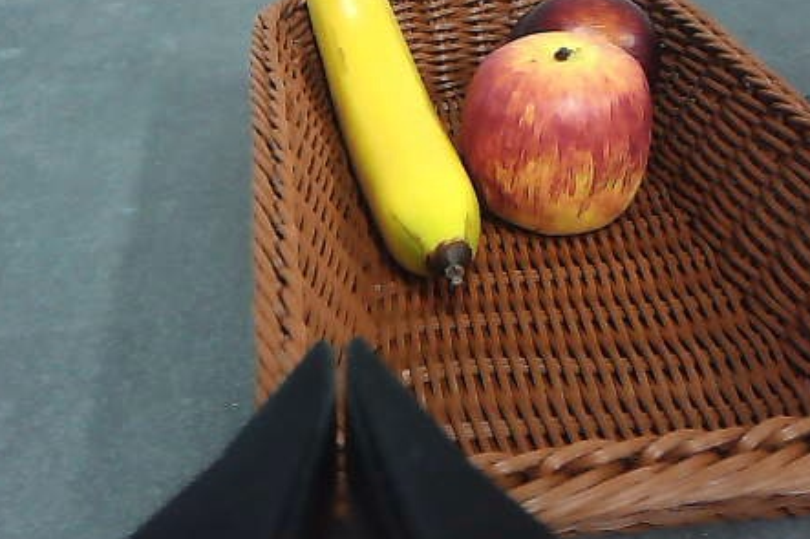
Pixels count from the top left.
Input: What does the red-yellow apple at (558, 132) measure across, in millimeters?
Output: Approximately 69 mm.
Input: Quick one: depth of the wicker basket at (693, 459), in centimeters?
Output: Maybe 18 cm.
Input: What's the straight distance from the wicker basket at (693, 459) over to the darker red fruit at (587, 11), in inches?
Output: Estimated: 8 in.
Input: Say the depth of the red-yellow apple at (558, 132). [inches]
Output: Maybe 11 in.
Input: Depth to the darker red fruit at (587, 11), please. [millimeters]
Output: Around 345 mm.
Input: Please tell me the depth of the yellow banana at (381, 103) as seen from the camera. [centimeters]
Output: About 32 cm.
